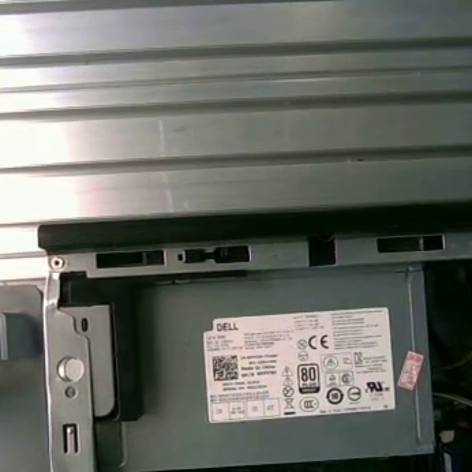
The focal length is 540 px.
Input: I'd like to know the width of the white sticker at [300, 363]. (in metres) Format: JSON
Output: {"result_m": 0.042}
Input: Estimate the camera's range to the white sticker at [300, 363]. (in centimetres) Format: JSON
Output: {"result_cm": 22.2}
